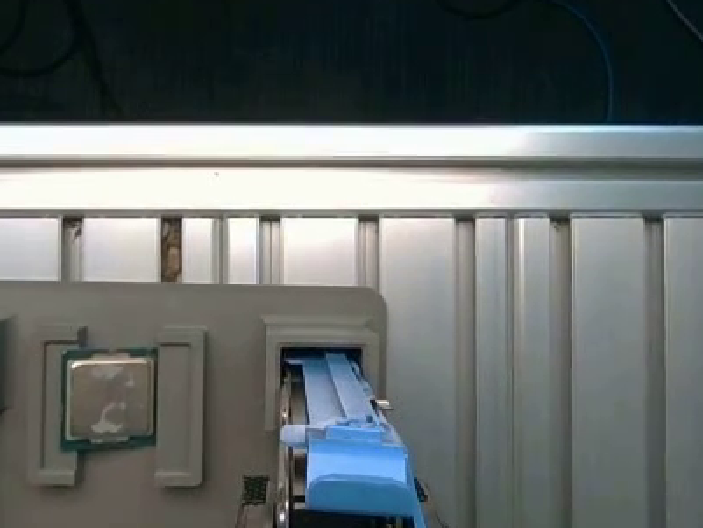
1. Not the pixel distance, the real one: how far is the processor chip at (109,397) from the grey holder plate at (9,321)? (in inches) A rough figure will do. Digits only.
2
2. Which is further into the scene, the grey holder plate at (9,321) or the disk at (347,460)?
grey holder plate
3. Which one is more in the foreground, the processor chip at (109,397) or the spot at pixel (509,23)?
processor chip at (109,397)
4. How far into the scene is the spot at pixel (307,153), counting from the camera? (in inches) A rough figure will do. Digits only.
11
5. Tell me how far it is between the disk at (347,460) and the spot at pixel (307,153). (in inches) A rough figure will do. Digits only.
7
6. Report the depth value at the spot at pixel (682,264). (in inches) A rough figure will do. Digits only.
12
